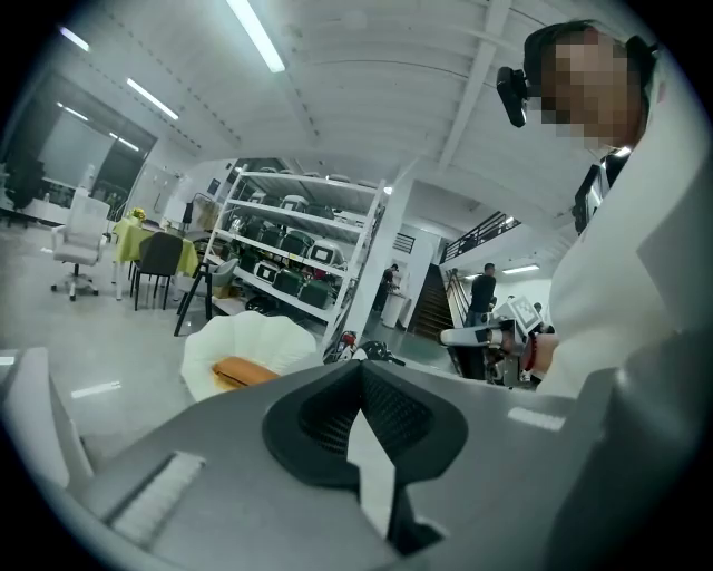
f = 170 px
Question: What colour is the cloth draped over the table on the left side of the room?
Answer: Yellow-green

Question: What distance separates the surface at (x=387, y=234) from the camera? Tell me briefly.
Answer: It's 6.3 feet away.

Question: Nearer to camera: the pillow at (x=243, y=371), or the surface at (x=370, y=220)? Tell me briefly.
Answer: The pillow at (x=243, y=371), I think.

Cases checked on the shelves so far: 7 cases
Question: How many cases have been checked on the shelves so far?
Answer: So far, 7 cases have been checked.

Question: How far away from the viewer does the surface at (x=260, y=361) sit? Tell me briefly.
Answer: Close to 3.3 feet.

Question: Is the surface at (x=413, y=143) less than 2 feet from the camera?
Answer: No.

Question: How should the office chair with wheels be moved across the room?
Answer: Hold it by the backrest and roll it slowly on its wheels, steering around the other furniture.

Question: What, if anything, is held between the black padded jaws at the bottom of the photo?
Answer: The black padded jaws don't appear to be holding any object.

